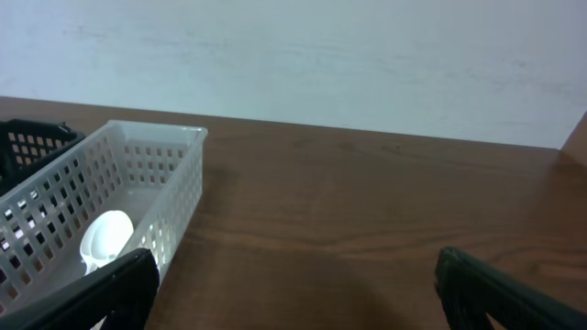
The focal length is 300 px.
<question>Looking down the gripper's axis, how far ahead of the tips is the black basket at column 35, row 141? (Unit: meters) A rough figure will do. Number only.</question>
<answer>0.25</answer>
<question>Along the direction of approach, how far does the white basket at column 129, row 170 lie ahead of the tips? (Unit: meters) A rough figure will do. Number only.</question>
<answer>0.27</answer>
<question>how far sideways is the white basket at column 129, row 170 from the tool tip
(Unit: meters) A rough figure will do.</question>
<answer>left: 0.21</answer>
<question>side-to-side offset of the black basket at column 35, row 141 from fingertips
(Unit: meters) A rough figure will do.</question>
<answer>left: 0.30</answer>
